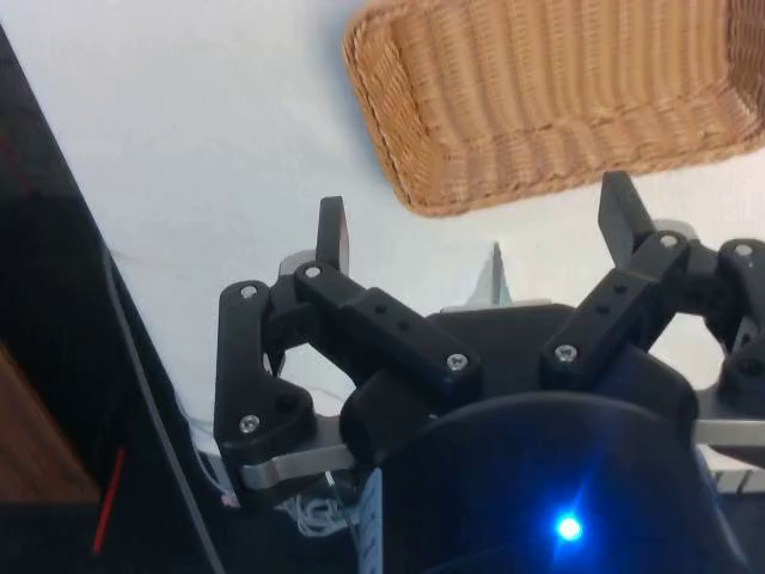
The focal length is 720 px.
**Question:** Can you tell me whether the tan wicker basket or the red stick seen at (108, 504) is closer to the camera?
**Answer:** That would be the tan wicker basket.

